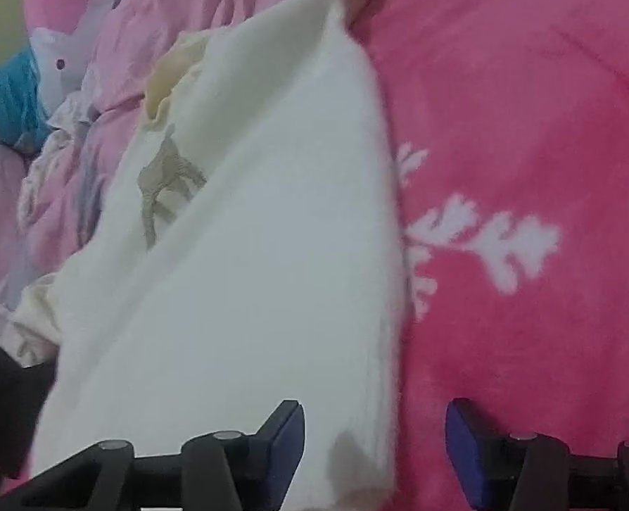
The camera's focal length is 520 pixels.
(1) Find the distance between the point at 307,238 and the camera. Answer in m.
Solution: 0.257 m
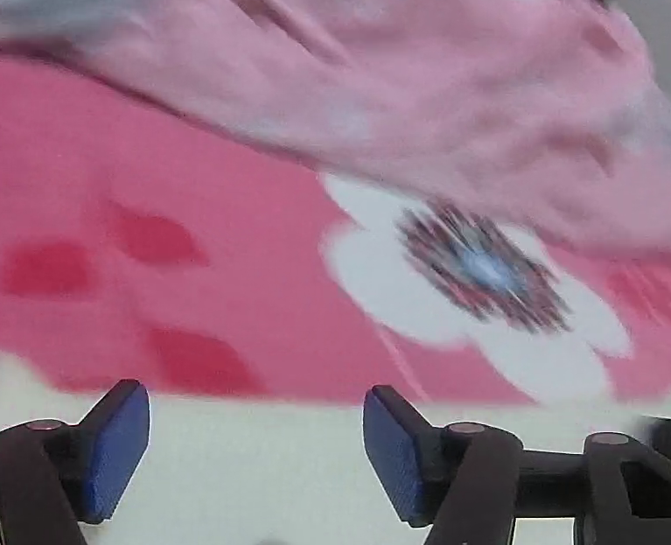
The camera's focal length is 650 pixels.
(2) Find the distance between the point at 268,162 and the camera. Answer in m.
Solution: 0.439 m
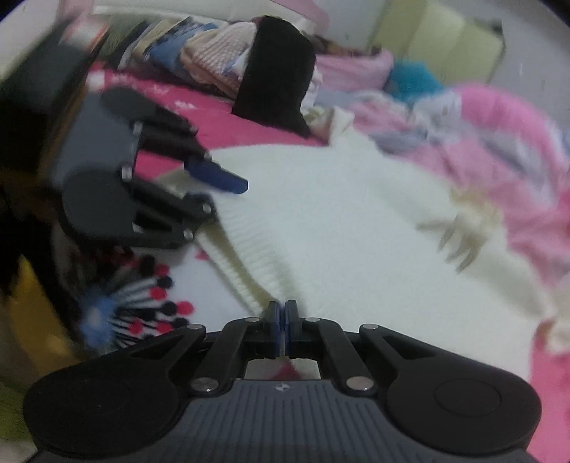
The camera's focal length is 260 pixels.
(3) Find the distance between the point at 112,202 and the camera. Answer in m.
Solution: 0.132 m
